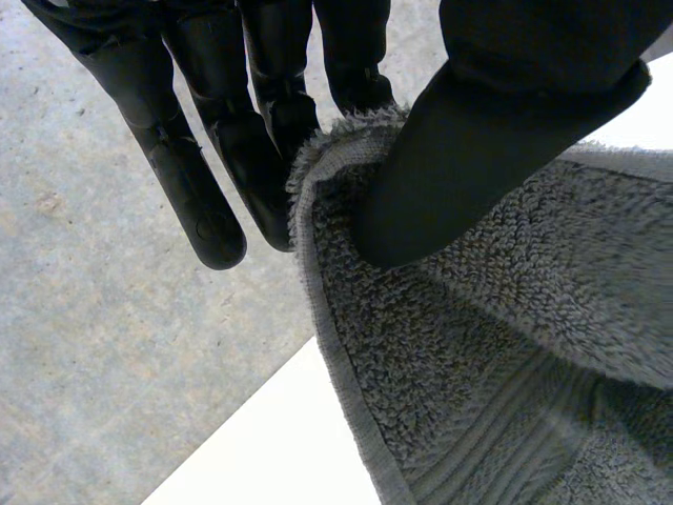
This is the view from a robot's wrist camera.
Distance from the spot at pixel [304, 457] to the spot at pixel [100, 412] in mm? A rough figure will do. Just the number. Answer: 349
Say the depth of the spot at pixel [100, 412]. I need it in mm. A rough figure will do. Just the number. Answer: 590
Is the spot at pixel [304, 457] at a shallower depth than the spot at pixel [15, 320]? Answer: yes
